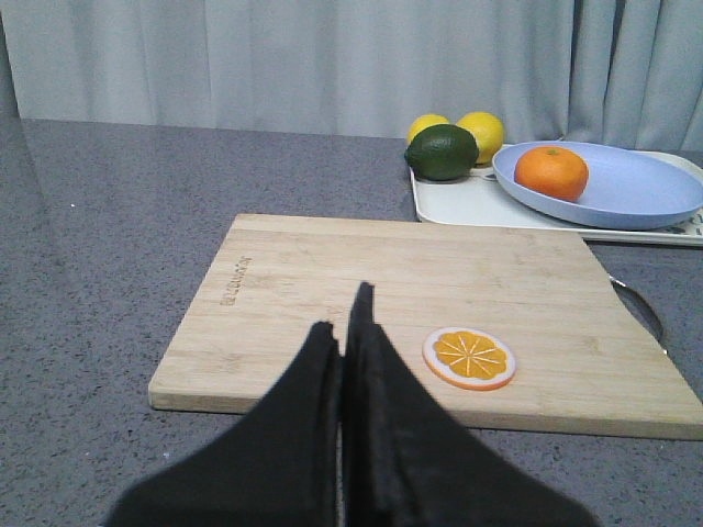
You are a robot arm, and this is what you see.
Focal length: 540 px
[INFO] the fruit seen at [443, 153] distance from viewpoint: 0.62 m
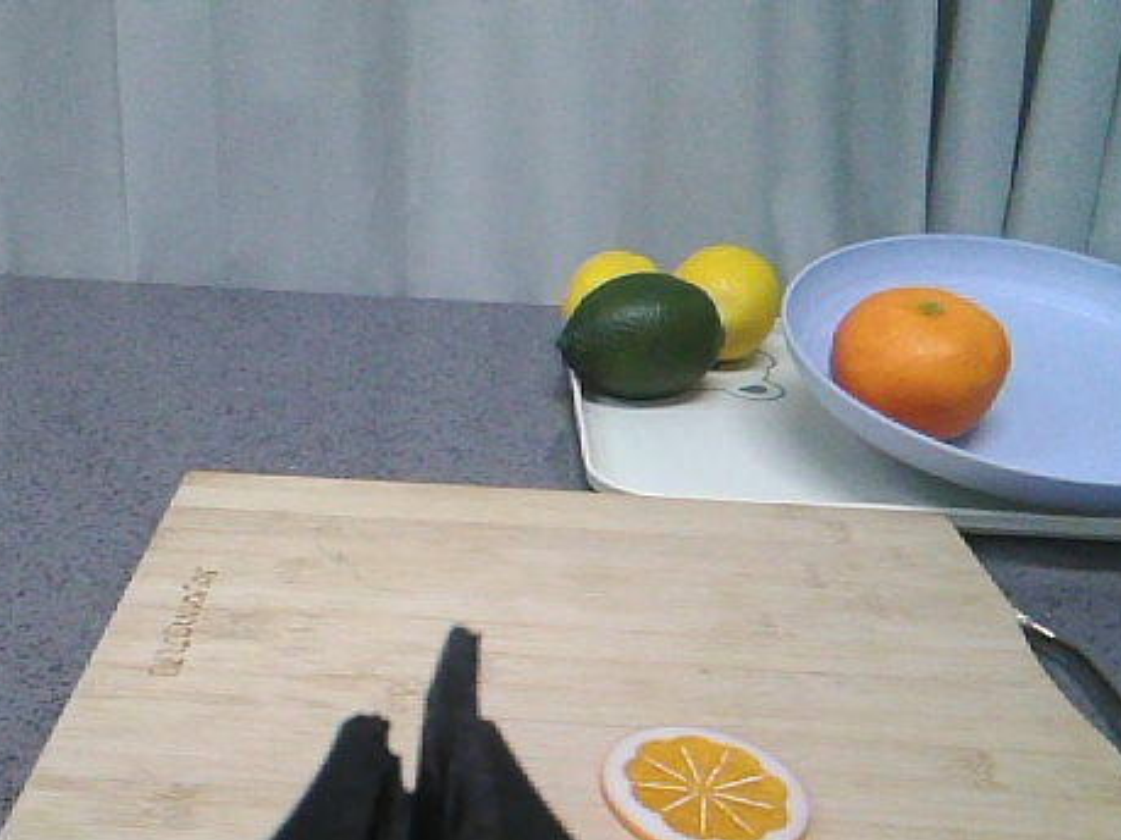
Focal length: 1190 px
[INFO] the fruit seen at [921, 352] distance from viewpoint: 0.56 m
